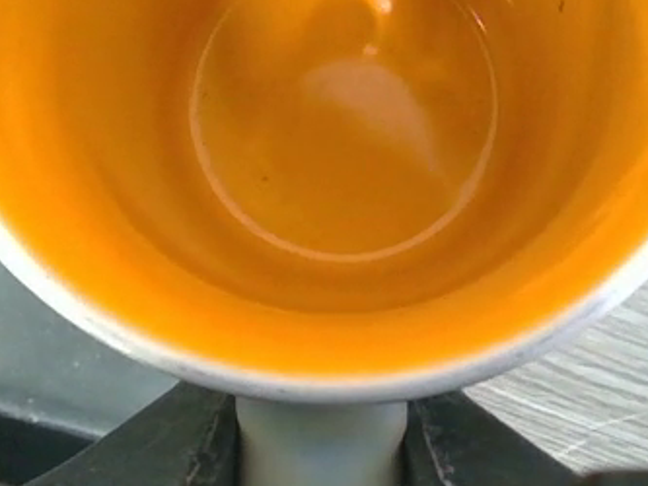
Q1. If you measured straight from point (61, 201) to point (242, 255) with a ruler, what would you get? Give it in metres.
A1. about 0.051 metres

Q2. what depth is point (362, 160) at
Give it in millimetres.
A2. about 158 millimetres

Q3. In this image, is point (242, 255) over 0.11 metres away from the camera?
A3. yes

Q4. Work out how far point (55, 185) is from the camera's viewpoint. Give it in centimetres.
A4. about 9.6 centimetres

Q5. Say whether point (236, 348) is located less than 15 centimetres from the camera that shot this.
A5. yes

